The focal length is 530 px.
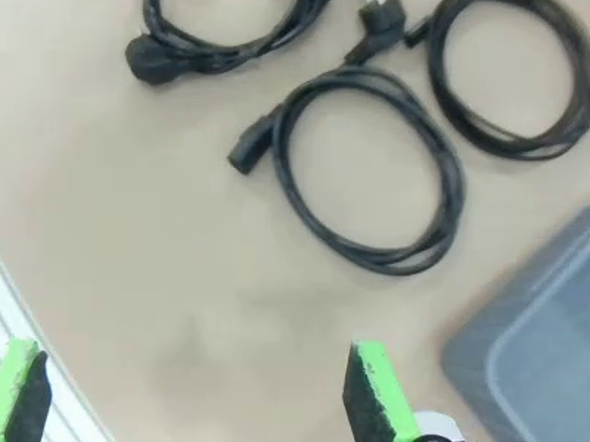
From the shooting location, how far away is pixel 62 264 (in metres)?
0.386

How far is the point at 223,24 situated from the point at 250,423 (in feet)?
1.048

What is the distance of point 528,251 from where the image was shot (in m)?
0.401

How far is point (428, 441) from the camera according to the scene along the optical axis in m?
0.091

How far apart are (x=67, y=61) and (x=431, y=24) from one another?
1.023 ft

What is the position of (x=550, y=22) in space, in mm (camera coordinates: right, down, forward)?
(243, -185, 446)

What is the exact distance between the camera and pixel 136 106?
414mm

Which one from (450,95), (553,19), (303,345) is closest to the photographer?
(303,345)

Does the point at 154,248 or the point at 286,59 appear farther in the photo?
the point at 286,59

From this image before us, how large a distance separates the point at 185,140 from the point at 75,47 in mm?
137

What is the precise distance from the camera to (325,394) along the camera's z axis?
374mm

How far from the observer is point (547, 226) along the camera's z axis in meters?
0.406

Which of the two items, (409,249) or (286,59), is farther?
(286,59)

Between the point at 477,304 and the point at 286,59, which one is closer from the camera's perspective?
the point at 477,304

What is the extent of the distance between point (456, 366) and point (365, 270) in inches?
3.93

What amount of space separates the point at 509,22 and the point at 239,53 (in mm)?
249

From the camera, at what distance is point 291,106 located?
39.9 centimetres

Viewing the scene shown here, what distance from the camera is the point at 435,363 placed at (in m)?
0.381

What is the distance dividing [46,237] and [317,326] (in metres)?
0.219

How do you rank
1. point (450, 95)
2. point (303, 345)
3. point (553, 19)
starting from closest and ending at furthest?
point (303, 345) → point (450, 95) → point (553, 19)

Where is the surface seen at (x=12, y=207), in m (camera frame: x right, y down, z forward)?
(-0.228, -0.010, 0.394)

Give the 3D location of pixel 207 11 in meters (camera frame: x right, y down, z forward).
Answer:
(-0.075, -0.180, 0.433)

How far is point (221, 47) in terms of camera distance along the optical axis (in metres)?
0.400
